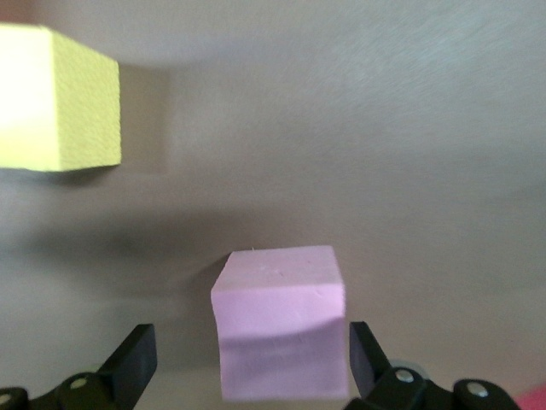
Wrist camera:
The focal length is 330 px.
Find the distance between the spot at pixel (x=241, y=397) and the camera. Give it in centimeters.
16.4 centimeters
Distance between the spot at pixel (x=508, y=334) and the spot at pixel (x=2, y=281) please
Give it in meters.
0.348 meters
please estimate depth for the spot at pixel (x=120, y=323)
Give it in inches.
9.1 inches
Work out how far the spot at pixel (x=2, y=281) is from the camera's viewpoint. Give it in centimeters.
22.9 centimeters
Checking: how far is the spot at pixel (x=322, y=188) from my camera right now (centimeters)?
20.5 centimeters
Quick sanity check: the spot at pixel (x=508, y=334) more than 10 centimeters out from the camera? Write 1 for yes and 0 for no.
1
